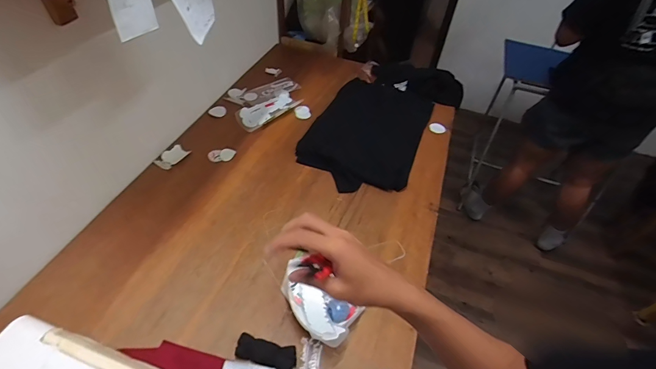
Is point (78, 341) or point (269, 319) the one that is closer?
point (78, 341)

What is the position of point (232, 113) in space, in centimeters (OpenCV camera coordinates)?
(-36.5, -27.1, 132.7)

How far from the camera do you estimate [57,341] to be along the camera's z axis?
575mm

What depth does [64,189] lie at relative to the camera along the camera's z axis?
0.919 m

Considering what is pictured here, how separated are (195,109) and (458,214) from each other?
152.3 cm

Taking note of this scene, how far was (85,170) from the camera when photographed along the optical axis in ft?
3.149

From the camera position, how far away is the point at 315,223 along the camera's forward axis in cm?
38.0

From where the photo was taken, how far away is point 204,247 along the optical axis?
0.905 meters

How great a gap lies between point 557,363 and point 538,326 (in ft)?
0.769

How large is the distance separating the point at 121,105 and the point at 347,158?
695 millimetres

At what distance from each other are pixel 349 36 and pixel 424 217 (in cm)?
101.6

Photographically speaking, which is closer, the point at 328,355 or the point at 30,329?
the point at 30,329

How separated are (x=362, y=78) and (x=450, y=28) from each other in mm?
1404

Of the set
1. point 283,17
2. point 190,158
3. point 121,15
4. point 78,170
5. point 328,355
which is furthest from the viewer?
point 283,17

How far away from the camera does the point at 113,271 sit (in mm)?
856

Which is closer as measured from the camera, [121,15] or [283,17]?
[121,15]

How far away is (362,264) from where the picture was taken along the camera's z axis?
0.361 meters

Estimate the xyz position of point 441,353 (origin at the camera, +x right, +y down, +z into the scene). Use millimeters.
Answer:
(128, 191, 392)

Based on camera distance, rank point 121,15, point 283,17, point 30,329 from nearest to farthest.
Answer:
point 121,15 → point 30,329 → point 283,17

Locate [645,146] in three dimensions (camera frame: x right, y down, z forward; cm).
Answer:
(181.7, -21.6, 201.5)

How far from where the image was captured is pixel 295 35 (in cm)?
175.6

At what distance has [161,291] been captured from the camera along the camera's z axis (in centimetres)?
81.9

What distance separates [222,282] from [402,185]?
23.83 inches
